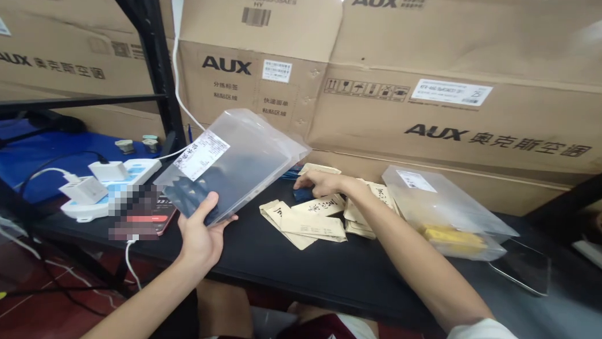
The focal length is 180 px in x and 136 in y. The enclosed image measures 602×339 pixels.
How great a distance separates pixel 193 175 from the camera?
28.1 centimetres

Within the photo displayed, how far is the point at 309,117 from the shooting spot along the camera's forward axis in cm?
47.7

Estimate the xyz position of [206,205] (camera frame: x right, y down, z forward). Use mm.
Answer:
(-138, 69, 255)

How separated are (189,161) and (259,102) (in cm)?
29.0

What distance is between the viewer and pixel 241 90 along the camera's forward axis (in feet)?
1.47

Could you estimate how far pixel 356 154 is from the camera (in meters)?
0.54

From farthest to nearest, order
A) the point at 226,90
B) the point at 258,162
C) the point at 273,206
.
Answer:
the point at 226,90 > the point at 273,206 > the point at 258,162

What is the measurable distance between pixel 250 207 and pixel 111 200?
0.868ft

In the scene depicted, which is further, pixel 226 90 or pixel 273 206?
pixel 226 90

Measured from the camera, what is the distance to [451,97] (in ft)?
1.37

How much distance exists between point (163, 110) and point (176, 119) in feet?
0.14

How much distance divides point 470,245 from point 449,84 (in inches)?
16.96

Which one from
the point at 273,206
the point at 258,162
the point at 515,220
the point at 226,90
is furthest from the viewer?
the point at 515,220

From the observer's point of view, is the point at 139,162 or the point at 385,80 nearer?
the point at 385,80

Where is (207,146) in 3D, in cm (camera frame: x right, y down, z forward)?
(-14.8, -4.7, 27.3)

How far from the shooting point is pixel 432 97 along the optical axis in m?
0.42

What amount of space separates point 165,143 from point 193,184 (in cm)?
40.8

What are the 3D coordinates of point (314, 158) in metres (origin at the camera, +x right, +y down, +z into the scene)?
(0.038, -0.043, 0.558)

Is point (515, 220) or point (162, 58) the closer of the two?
point (162, 58)

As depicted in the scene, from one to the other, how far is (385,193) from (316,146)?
24.9cm

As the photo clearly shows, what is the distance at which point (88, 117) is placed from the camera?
645mm

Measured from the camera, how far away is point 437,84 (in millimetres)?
407

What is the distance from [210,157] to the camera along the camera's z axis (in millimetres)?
274
